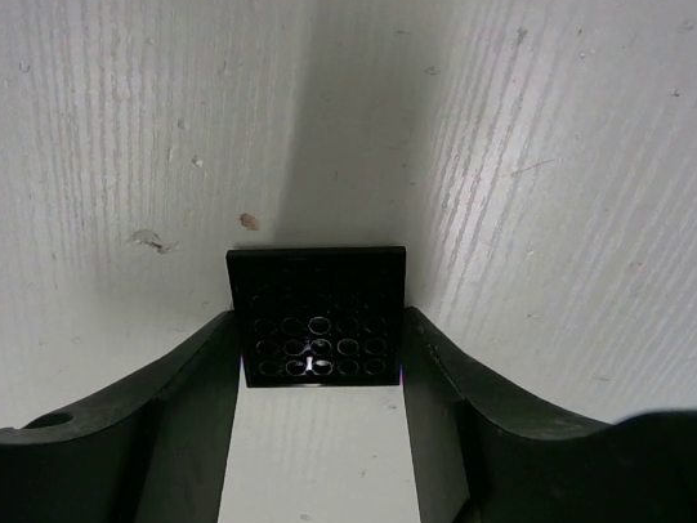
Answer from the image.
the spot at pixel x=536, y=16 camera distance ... 11.1cm
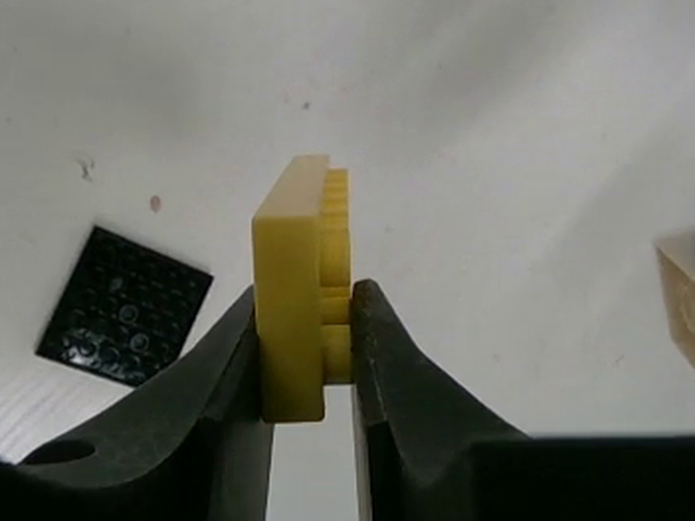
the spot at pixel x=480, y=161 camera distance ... 34.8cm
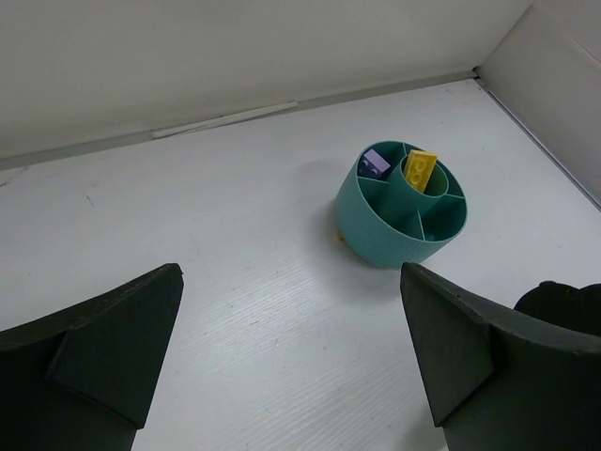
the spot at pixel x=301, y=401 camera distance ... 36.9cm
